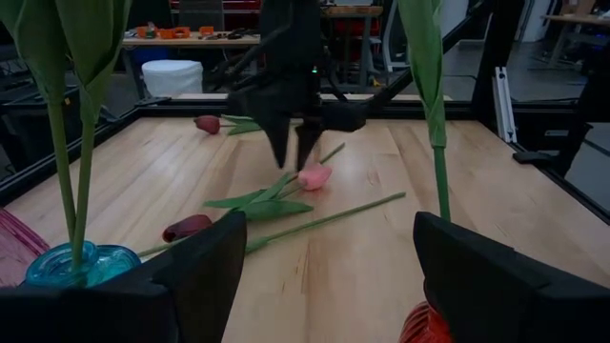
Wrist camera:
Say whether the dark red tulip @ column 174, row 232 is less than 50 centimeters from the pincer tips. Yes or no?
yes

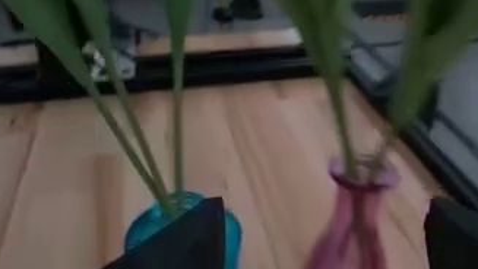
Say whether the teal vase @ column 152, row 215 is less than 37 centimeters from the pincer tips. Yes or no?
yes

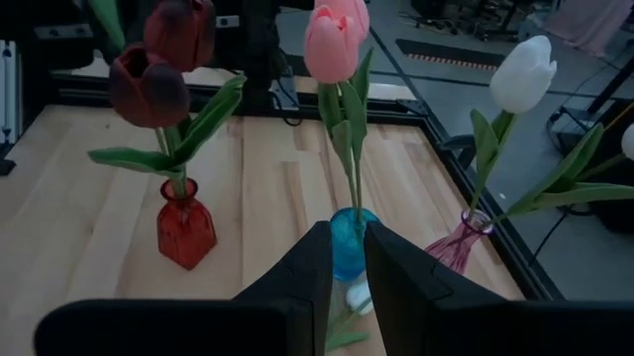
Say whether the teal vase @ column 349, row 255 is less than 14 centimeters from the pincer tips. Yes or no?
no

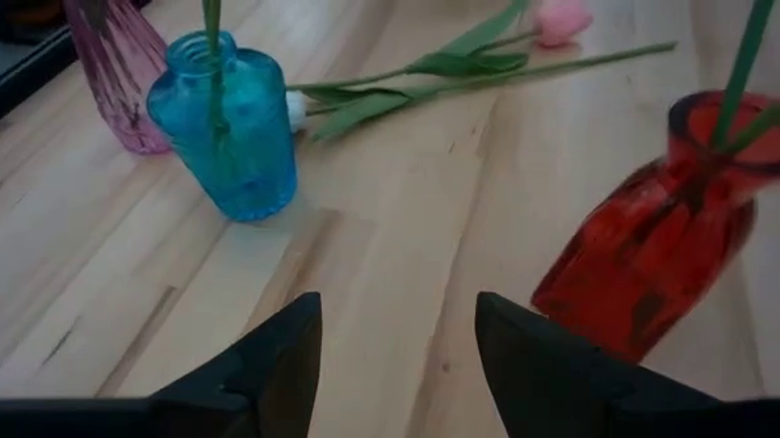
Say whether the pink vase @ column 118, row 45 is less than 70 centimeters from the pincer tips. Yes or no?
yes

